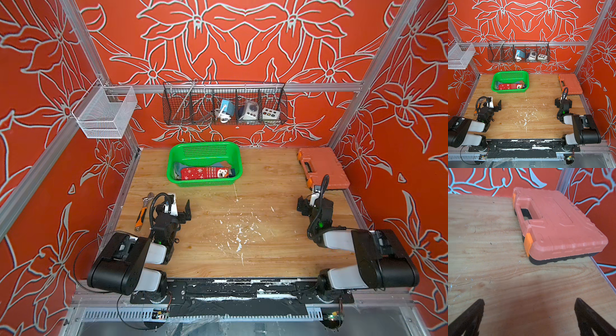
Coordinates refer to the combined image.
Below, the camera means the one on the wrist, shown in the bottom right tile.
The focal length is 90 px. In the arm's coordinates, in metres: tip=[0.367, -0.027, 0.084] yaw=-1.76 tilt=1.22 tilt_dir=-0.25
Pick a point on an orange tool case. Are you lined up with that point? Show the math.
Orange tool case: pixel (557, 226)
Spot straight below the gripper: (523, 317)
Gap right in the picture ≈ 0.067 m
Gap up in the picture ≈ 0.160 m
Picture right, in the arm's axes = (cos(yaw), sin(yaw)) = (cos(-1.76), sin(-1.76)) = (-0.188, -0.982)
Picture up, in the arm's axes = (-sin(yaw), cos(yaw)) = (0.982, -0.188)
Move = gap right × picture right + gap up × picture up = 0.067 × (-0.188, -0.982) + 0.160 × (0.982, -0.188) = (0.145, -0.096) m
New position = tip + move = (0.367, -0.027) + (0.145, -0.096) = (0.512, -0.123) m
Length of the move = √(0.145² + (-0.096)²) = 0.174 m
Lined up (within 0.02 m)? 0.174 ≥ 0.02, so no
